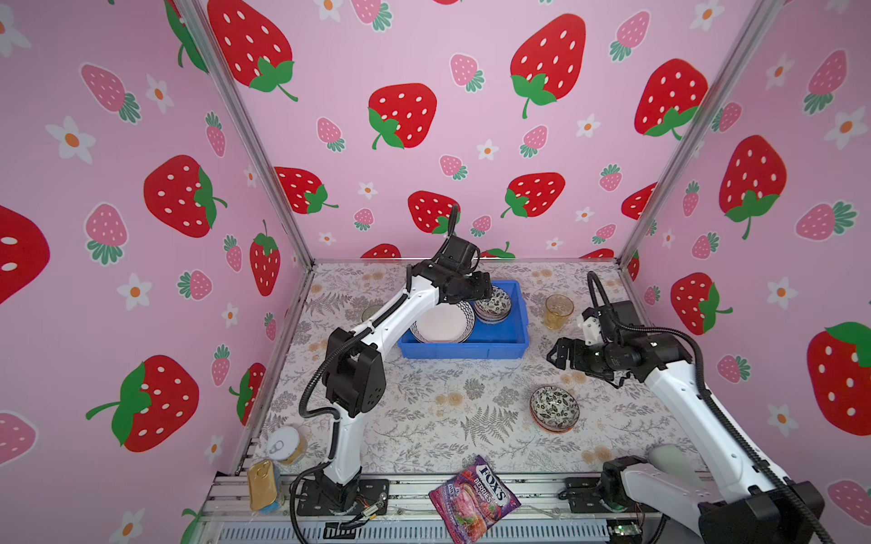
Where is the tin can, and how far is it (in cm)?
(286, 445), 78.1 cm
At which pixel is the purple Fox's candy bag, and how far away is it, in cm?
(475, 497), 73.0 cm
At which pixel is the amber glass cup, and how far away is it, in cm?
(554, 313), 99.1 cm
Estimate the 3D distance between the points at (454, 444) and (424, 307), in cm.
41.6
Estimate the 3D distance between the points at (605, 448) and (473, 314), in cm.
49.1
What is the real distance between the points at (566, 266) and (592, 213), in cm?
20.9
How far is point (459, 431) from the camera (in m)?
0.855
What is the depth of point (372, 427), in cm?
86.2
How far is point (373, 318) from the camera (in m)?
0.561
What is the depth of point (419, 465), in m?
0.804
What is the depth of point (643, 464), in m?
0.651
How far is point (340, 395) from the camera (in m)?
0.558
